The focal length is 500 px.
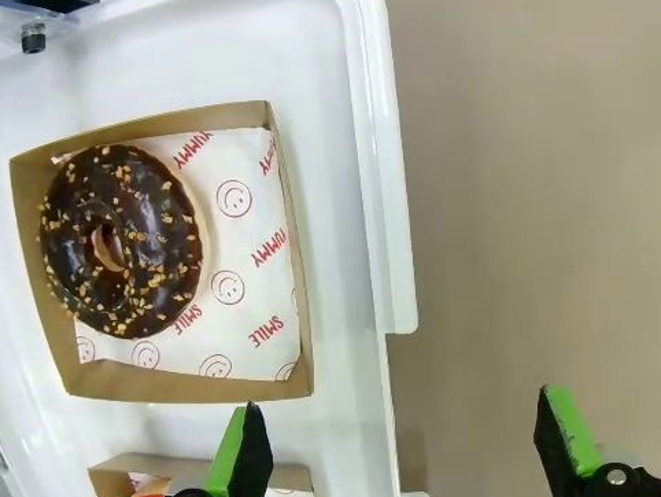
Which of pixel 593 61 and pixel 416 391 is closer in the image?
pixel 593 61

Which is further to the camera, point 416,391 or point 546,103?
point 416,391

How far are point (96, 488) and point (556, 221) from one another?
0.30 meters

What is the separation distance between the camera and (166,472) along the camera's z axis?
0.26 meters

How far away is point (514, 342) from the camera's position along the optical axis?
23.9cm

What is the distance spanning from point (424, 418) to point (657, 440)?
0.15 m

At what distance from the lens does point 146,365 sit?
0.856ft

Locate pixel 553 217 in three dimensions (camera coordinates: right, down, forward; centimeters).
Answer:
(10.7, -1.5, 22.2)

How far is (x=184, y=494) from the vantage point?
9.8 centimetres

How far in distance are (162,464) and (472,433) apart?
0.18m

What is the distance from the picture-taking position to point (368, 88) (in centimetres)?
19.5

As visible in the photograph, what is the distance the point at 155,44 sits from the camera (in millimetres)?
215

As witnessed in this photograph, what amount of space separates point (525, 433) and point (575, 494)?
0.18m

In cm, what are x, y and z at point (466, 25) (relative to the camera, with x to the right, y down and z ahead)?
(6.1, -10.2, 20.6)

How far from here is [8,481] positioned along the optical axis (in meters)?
0.28

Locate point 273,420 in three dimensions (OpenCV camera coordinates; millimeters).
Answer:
(-32, 94, 260)

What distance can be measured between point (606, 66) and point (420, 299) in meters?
0.15

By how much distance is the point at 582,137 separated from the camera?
0.21 metres

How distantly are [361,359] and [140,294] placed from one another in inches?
4.38

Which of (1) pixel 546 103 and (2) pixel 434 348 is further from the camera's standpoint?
(2) pixel 434 348

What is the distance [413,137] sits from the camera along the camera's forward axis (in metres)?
0.22
